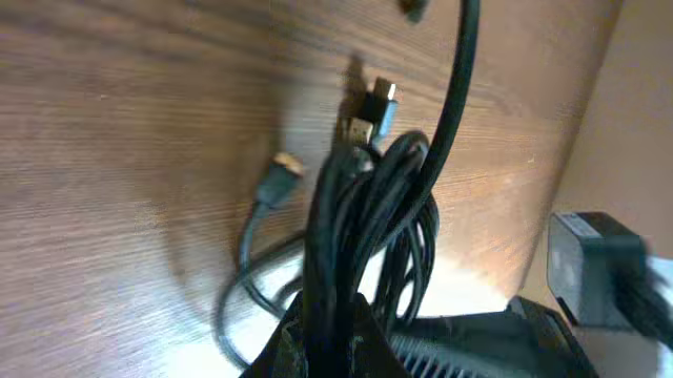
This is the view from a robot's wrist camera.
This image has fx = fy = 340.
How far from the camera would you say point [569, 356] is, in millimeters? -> 151 mm
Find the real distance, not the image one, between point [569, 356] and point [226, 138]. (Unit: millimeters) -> 184 mm
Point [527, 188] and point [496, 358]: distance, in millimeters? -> 473 mm
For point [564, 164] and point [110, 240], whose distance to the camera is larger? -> Point [564, 164]
